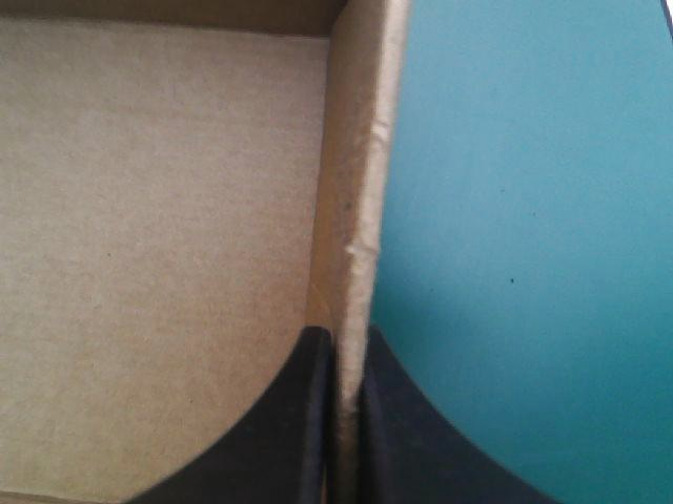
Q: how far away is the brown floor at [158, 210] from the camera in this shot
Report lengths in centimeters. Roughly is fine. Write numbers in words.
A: Nineteen centimetres
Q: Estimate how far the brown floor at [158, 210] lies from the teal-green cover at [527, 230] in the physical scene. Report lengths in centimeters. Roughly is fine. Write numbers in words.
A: Fourteen centimetres
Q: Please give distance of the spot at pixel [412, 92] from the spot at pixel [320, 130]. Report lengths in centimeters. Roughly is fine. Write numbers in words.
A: Four centimetres
